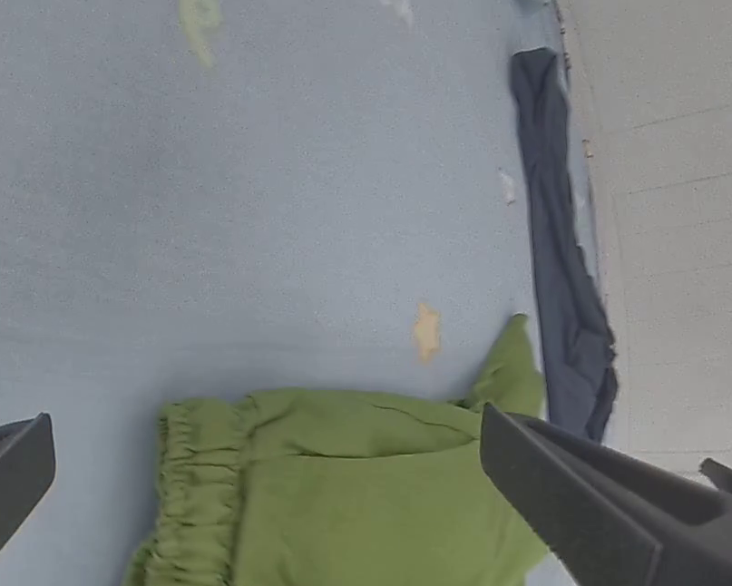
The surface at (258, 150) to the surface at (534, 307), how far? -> My estimate is 40.4 centimetres.
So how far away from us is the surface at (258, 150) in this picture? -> Roughly 19.1 centimetres from the viewpoint.
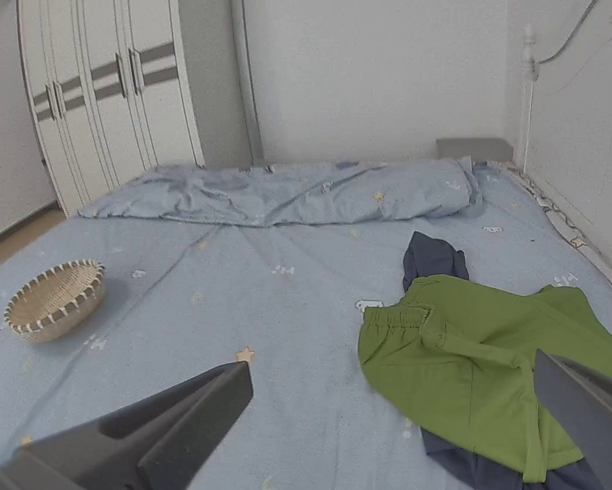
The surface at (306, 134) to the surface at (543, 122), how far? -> My estimate is 136.7 centimetres.
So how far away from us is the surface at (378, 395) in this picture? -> Roughly 40.7 centimetres from the viewpoint.
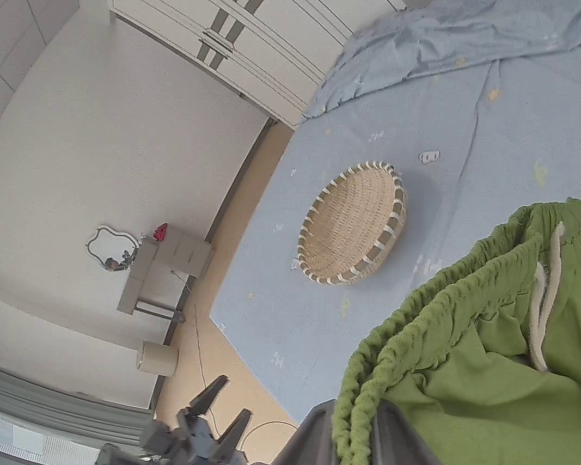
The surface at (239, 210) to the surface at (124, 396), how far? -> My estimate is 262.4 centimetres.
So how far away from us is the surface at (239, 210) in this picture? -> Roughly 319.7 centimetres from the viewpoint.
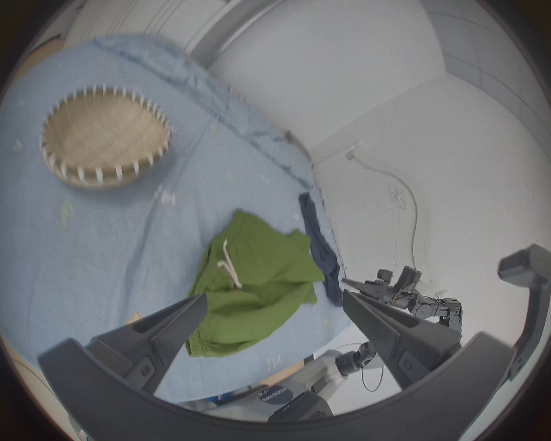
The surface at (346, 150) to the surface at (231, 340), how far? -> My estimate is 168.9 centimetres.
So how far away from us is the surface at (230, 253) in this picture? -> Roughly 29.9 centimetres from the viewpoint.
